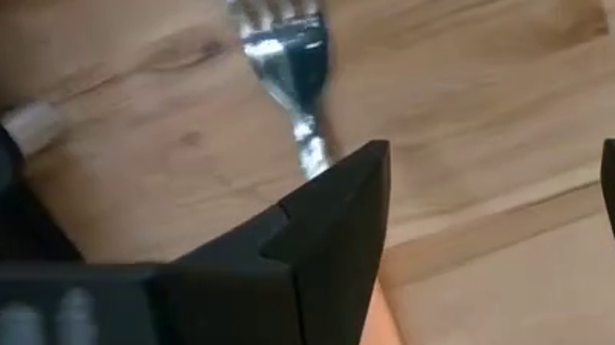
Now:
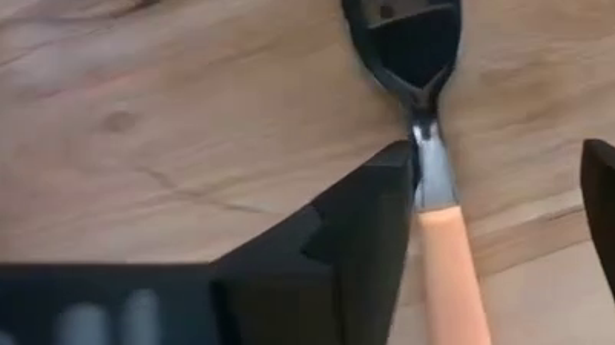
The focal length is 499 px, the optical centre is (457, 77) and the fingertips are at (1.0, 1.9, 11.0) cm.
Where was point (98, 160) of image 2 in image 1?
[179, 166]
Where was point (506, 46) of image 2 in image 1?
[457, 72]
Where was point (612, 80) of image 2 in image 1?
[547, 93]
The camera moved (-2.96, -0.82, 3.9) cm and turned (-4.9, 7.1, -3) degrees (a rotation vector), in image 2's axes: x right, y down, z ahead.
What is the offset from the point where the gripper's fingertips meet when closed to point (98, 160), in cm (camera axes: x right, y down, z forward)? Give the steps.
Same point in image 1: (179, 166)
Lens distortion: small
With the camera's turn undone = (179, 166) rotated by (4.9, -7.1, 3) degrees = (92, 111)
Parallax in y = 111 - 160 = -49 px
Pixels from centre = 111 - 77 = 34 px
Depth = (focal length · move down - pixels from centre · move ahead) / parallax = (499 · (-0.82) - 34 · 3.9) / (-49) = (-409.18 - 132.6) / (-49) = -541.78 / (-49) = 11.1 cm
Right of the camera = (x - centre x) · depth / focal length = (98 - 457) · 11.1 / 499 = -8.0 cm
Down from the camera = (y - centre y) · depth / focal length = (160 - 77) · 11.1 / 499 = 1.8 cm
From the fingertips = (right, down, depth) - fingertips = (-8.0, 1.8, 11.1) - (1.0, 1.9, 11.0) = (-9.0, -0.1, 0.1) cm
Between the fingers? no
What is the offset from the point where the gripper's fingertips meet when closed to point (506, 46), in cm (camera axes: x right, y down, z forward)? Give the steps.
Same point in image 1: (457, 72)
Lens distortion: small
With the camera's turn undone = (457, 72) rotated by (4.9, -7.1, 3) degrees = (396, 27)
Parallax in x = 396 - 506 = -110 px
Pixels from centre = 396 - 457 = -61 px
Depth = (focal length · move right - pixels from centre · move ahead) / parallax = (499 · (-2.96) - (-61) · 3.9) / (-110) = (-1477.04 - (-237.9)) / (-110) = -1239.14 / (-110) = 11.3 cm
Right of the camera = (x - centre x) · depth / focal length = (506 - 457) · 11.3 / 499 = 1.1 cm
Down from the camera = (y - centre y) · depth / focal length = (46 - 77) · 11.3 / 499 = -0.7 cm
From the fingertips = (right, down, depth) - fingertips = (1.1, -0.7, 11.3) - (1.0, 1.9, 11.0) = (0.1, -2.6, 0.3) cm
Between the fingers? no
